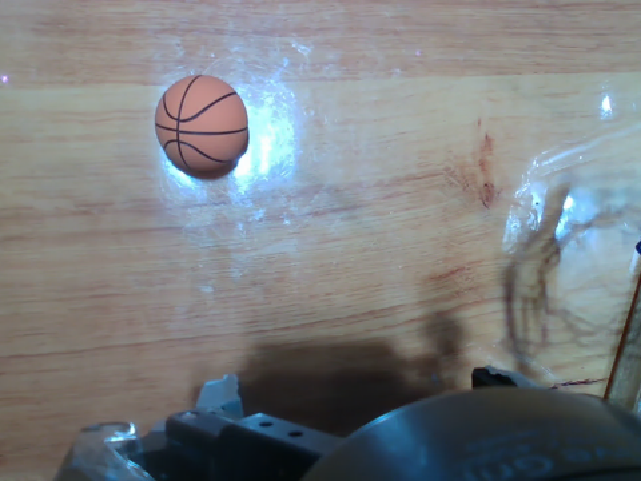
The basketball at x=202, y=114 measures 57 mm across.
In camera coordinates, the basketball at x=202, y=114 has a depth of 366 mm.
